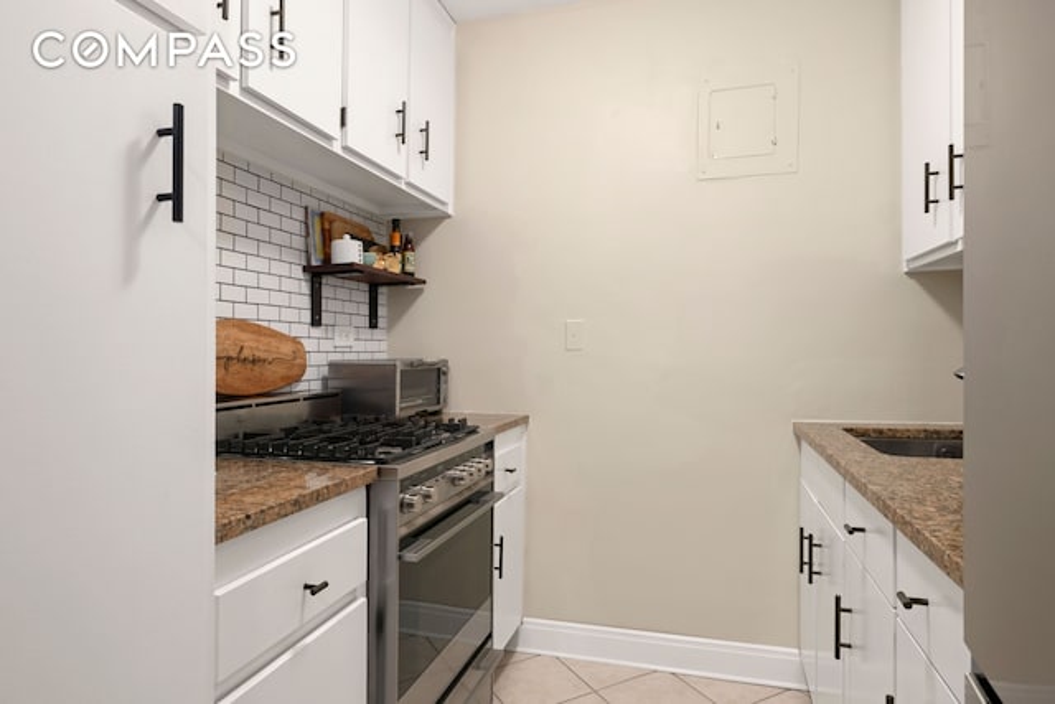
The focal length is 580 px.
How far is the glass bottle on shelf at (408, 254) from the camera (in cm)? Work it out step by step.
Endpoints: (408, 234), (409, 275)
Actual span ≈ 17.5 cm
Span in pixels = √((409 − 408)² + (275 − 234)²) = 41 px
Distance from the camera = focal length × actual span / span in pixels = 580 × 17.5 / 41 = 247.6 cm
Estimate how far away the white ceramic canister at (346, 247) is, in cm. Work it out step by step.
Endpoints: (330, 249), (362, 249)
Actual span ≈ 11.6 cm
Span in pixels = 362 − 330 = 32 px
Distance from the camera = focal length × actual span / span in pixels = 580 × 11.6 / 32 = 210.2 cm
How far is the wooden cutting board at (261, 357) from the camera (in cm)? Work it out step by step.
Endpoints: (215, 359), (308, 359)
Actual span ≈ 28.0 cm
Span in pixels = 308 − 215 = 93 px
Distance from the camera = focal length × actual span / span in pixels = 580 × 28.0 / 93 = 174.6 cm
